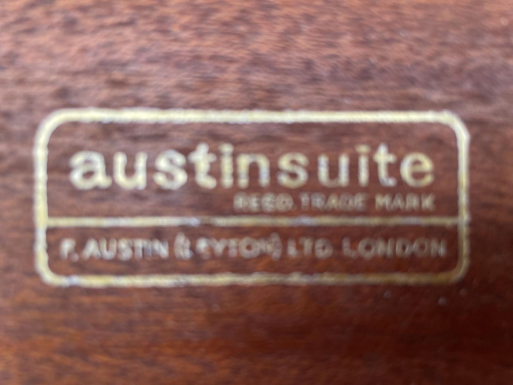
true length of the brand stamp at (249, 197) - 5.0 cm
